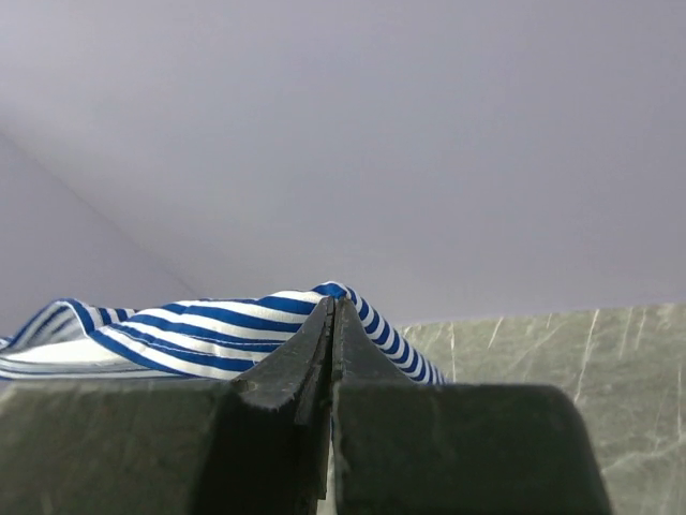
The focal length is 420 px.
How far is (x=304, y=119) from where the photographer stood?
1.827ft

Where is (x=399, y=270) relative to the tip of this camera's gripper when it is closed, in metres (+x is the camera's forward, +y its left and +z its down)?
(0.589, -0.088, 0.008)

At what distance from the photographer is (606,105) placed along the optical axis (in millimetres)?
440

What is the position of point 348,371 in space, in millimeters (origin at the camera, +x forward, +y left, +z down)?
(82, 1, 23)

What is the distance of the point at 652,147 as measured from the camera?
46.0 centimetres

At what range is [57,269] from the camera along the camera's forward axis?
0.78 metres

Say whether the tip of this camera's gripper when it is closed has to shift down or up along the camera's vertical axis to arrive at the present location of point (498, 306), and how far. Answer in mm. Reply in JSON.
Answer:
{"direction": "down", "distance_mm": 70}

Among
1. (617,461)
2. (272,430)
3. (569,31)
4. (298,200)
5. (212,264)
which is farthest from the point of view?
(212,264)

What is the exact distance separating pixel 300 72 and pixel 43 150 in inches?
21.80

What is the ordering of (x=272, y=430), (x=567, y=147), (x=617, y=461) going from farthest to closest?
1. (x=617, y=461)
2. (x=567, y=147)
3. (x=272, y=430)

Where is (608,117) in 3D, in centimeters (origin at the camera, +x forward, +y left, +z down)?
(44.9, -27.6, -14.8)

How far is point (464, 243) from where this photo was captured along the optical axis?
0.65m

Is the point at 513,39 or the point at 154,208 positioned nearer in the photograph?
the point at 513,39

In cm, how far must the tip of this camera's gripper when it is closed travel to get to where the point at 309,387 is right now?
7.2

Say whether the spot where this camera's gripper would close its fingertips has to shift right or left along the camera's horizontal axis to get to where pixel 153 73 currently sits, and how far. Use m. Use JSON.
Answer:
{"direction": "left", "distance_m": 0.262}

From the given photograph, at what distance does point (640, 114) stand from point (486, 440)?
1.727 ft

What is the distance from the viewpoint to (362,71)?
19.14 inches

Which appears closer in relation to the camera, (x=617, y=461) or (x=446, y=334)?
(x=617, y=461)

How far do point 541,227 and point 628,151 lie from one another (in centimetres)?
14.6

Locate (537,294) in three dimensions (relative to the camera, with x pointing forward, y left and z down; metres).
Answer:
(0.683, -0.303, 0.063)

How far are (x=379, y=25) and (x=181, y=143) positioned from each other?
36.7cm

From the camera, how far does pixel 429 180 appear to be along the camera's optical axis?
0.58m

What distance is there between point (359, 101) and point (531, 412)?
1.719 ft

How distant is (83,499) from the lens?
0.094 ft

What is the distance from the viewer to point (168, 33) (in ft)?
1.68

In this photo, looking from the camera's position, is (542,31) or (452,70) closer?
(542,31)

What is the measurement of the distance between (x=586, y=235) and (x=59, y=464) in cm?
64.3
